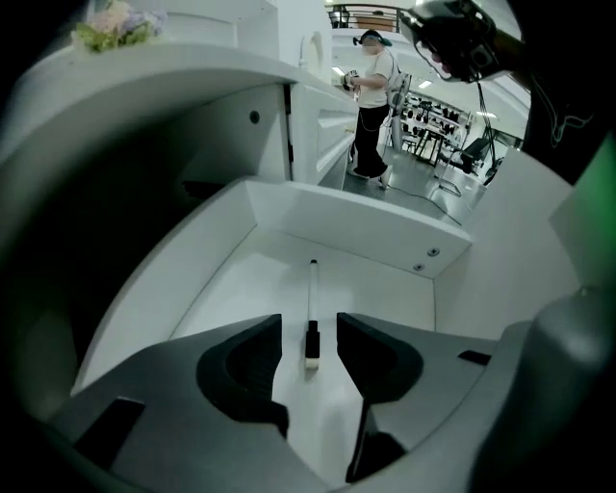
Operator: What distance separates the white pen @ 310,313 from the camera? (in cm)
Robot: 14.7 centimeters.
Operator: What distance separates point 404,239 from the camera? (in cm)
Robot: 14.5 centimeters.
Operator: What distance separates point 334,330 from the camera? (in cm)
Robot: 13.7 centimeters.
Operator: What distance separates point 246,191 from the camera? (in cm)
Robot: 18.3 centimeters.
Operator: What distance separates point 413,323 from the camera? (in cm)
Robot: 13.4 centimeters.
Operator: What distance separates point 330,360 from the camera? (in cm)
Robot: 12.0 centimeters.
